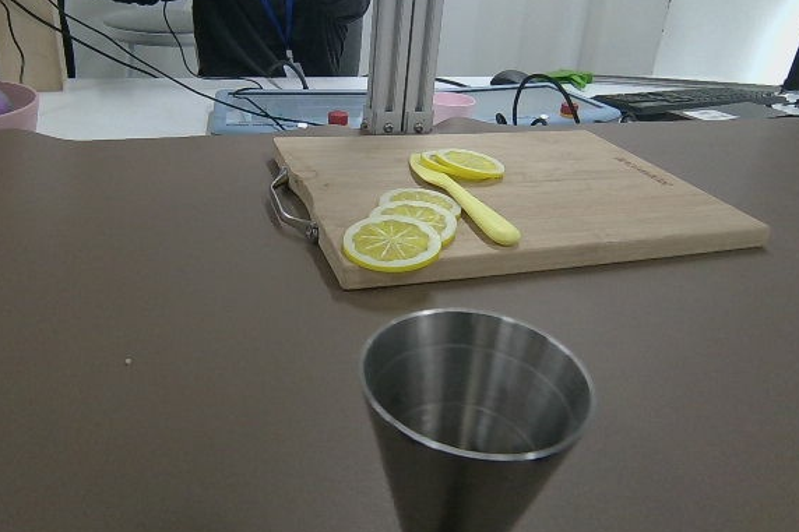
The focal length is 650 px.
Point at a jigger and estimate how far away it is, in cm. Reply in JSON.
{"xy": [482, 402], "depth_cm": 14.9}
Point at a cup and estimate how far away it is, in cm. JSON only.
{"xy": [451, 105], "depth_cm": 88.8}
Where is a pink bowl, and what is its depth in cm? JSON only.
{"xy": [25, 101], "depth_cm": 72.3}
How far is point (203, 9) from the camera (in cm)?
133.1
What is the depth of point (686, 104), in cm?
124.2
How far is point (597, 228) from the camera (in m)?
0.451
